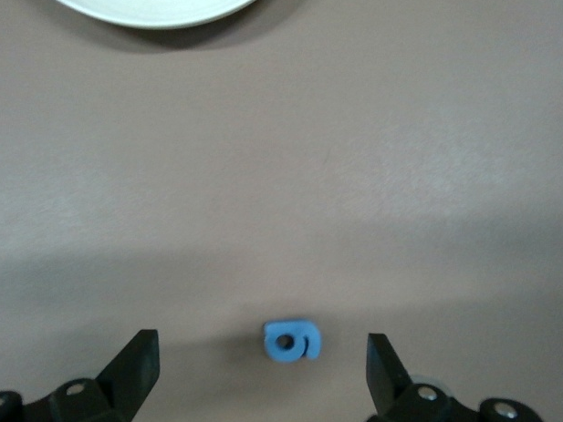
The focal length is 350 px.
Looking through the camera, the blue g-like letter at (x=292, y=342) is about 21.0 centimetres away.
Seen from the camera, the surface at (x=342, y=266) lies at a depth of 21.6 centimetres.
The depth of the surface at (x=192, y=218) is 21.5 centimetres.
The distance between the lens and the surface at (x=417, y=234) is 21.9 centimetres.
